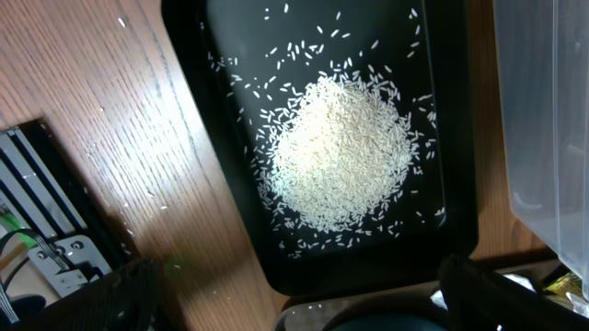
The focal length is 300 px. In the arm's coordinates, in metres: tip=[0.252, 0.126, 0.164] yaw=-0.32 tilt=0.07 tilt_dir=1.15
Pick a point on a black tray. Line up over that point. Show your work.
Black tray: pixel (387, 260)
Going straight down, the gripper lands at: (294, 129)
Error right in the image ≈ 0.092 m
Error up in the image ≈ -0.125 m
Image right, in the arm's axes = (cos(yaw), sin(yaw)) = (cos(-0.32), sin(-0.32)) = (0.949, -0.315)
Image up, in the arm's axes = (-sin(yaw), cos(yaw)) = (0.315, 0.949)
Move = error right · image right + error up · image up = 0.092 · (0.949, -0.315) + (-0.125) · (0.315, 0.949) = (0.048, -0.148) m
New position = tip + move = (0.252, 0.126) + (0.048, -0.148) = (0.300, -0.022) m
Length of the move = √(0.048² + (-0.148)²) = 0.156 m
Lined up already (within 0.02 m)? 0.156 ≥ 0.02, so no
